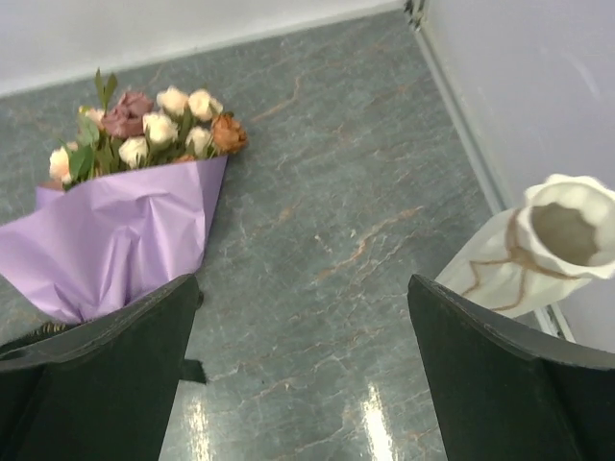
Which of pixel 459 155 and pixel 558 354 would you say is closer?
pixel 558 354

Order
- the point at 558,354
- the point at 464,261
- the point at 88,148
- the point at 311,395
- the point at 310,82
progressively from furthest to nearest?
the point at 310,82
the point at 88,148
the point at 311,395
the point at 464,261
the point at 558,354

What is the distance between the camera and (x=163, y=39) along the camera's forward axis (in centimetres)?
63.6

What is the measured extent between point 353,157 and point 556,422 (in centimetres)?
49.8

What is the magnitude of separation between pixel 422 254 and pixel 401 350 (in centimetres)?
12.2

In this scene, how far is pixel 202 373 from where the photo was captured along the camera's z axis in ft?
1.469

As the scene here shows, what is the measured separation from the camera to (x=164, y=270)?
0.448 meters

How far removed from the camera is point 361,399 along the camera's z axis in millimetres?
425

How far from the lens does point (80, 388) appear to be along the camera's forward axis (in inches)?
2.88

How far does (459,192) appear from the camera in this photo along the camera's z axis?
1.663 feet

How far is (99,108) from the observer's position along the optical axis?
2.011 feet

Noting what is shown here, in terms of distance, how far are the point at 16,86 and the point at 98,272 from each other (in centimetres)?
43.3

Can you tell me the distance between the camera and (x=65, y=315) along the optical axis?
1.444 ft

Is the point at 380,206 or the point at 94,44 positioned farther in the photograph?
the point at 94,44

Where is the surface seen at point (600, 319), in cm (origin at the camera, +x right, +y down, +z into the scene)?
(31.9, 9.5, 40.2)

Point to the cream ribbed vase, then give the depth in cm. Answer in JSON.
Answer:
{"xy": [538, 250], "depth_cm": 23.3}

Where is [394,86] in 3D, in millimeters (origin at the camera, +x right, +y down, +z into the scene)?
(138, -225, 581)

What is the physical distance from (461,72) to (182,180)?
1.423 ft
